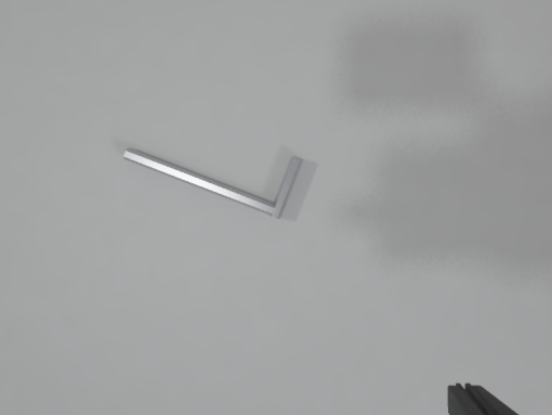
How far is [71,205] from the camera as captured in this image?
22.3 centimetres

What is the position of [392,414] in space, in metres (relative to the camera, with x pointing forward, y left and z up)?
(0.236, -0.057, -0.101)

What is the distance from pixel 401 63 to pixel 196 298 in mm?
148

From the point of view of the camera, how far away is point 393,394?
0.770 feet

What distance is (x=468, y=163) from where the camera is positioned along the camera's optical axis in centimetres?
22.3

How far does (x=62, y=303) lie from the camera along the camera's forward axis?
0.749 ft

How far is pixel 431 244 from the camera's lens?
227mm

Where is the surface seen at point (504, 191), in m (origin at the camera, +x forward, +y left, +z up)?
(0.224, -0.109, 0.008)

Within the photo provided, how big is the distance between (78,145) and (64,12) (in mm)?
62

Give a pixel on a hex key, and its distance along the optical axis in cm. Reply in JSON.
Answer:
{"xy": [220, 187], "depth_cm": 21.8}

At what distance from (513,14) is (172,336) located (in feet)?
0.726

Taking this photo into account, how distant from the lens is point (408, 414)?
0.236 meters

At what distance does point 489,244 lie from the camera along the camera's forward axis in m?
0.227

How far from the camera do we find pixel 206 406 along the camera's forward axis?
234mm

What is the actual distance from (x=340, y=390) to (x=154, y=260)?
11.1cm
